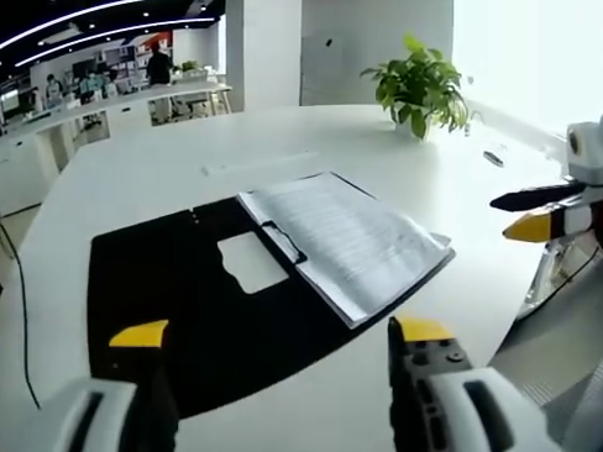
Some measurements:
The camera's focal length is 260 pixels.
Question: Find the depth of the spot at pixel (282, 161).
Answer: 2.0 feet

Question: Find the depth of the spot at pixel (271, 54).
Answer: 8.0 feet

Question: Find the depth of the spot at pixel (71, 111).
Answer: 5.9 feet

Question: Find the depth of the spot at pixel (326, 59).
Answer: 9.7 feet

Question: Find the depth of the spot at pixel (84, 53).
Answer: 11.3 feet

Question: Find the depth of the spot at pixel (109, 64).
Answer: 9.9 feet

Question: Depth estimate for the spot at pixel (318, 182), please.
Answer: 1.6 feet

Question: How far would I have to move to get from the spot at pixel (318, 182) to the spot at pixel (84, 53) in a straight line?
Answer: 23.1 feet

